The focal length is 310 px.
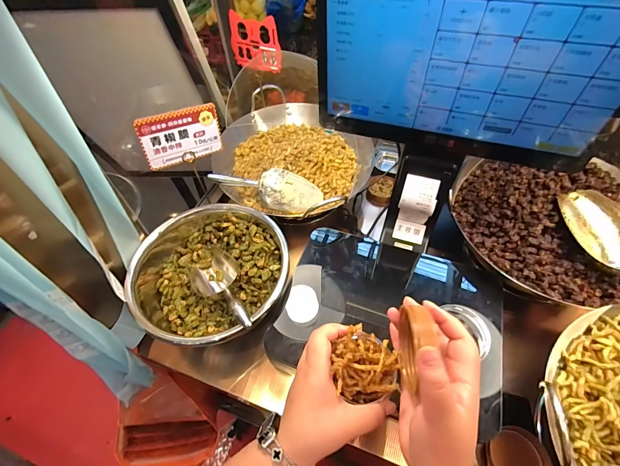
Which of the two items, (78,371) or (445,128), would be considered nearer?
(445,128)

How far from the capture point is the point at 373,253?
23.52 inches

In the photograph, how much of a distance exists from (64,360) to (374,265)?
167.0 centimetres

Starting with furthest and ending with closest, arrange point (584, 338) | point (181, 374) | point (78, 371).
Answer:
point (78, 371) → point (181, 374) → point (584, 338)

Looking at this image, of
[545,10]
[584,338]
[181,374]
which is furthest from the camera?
[181,374]

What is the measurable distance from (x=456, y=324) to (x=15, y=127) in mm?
499

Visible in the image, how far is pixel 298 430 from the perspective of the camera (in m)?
0.297

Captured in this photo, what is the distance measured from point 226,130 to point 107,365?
1.812 feet

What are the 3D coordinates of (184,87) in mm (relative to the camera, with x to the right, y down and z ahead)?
(-344, -398, 848)

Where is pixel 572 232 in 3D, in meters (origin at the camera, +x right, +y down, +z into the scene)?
(0.450, 0.000, 0.530)

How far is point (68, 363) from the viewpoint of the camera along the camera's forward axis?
1.490 metres

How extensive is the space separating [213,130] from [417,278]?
47.6 cm

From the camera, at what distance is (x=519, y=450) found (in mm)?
455

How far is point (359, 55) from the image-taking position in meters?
0.383

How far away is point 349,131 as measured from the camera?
1.583ft

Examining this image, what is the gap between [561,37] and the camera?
29.9 cm

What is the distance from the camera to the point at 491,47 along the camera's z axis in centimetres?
32.8

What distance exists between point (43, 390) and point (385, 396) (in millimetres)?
1739

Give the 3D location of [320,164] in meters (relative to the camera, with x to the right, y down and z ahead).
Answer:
(0.024, -0.160, 0.721)

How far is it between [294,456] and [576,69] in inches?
18.71

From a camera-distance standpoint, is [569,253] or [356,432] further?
[569,253]

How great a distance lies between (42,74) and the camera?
317mm

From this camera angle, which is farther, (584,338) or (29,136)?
(584,338)
